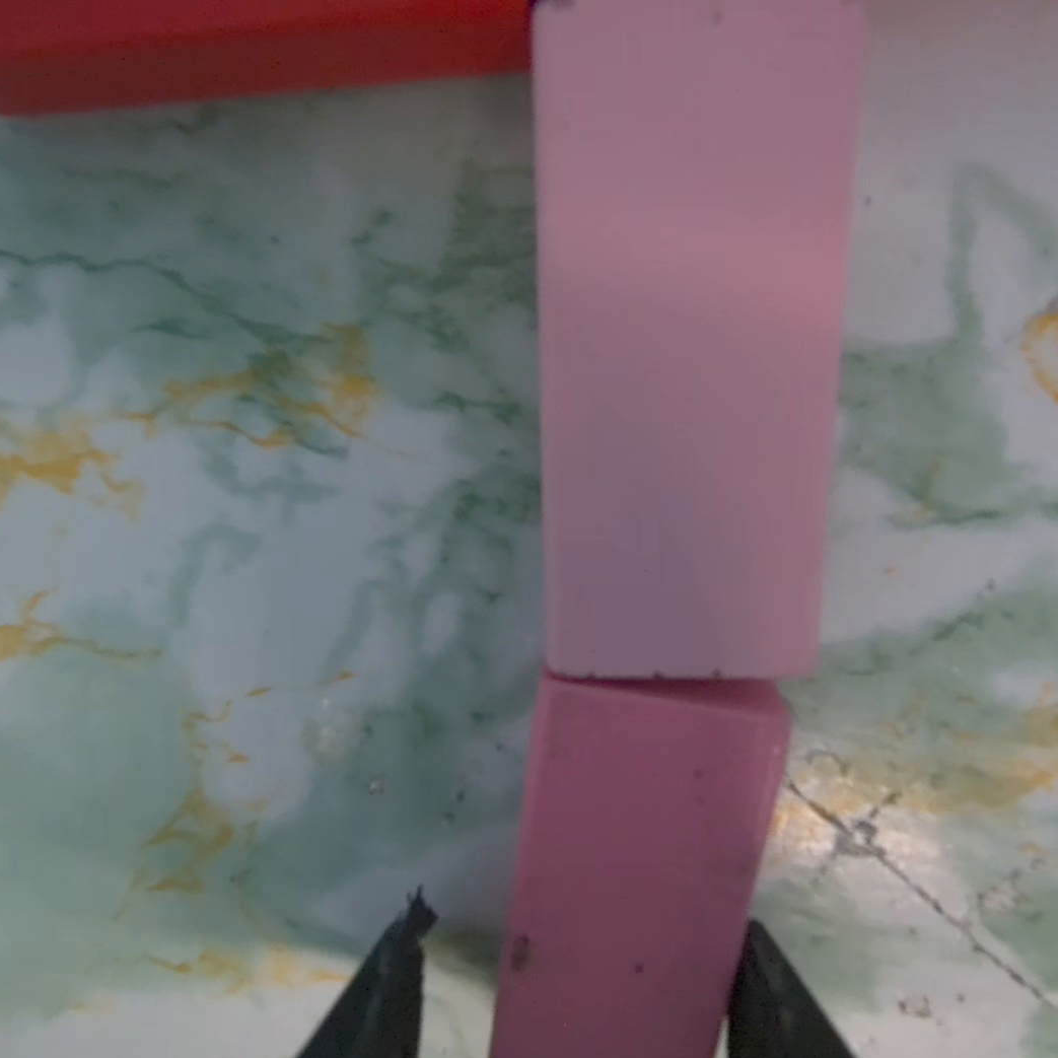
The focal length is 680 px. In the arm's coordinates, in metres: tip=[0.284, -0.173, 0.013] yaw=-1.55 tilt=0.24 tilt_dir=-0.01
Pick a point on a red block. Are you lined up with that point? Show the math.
Red block: pixel (191, 49)
Going straight down, the gripper lands at: (563, 957)
Gap right in the image ~ -0.034 m
Gap up in the image ~ 0.102 m
Image right, in the arm's axes = (cos(yaw), sin(yaw)) = (cos(-1.55), sin(-1.55)) = (0.021, -1.000)
Image up, in the arm's axes = (-sin(yaw), cos(yaw)) = (1.000, 0.021)
Move = gap right * image right + gap up * image up = -0.034 * (0.021, -1.000) + 0.102 * (1.000, 0.021) = (0.101, 0.036) m
Goal = tip + move = (0.284, -0.173) + (0.101, 0.036) = (0.385, -0.137) m
Distance to move = sqrt(0.101**2 + 0.036**2) = 0.107 m
Lined up (within 0.02 m)? 0.107 >= 0.02, so no
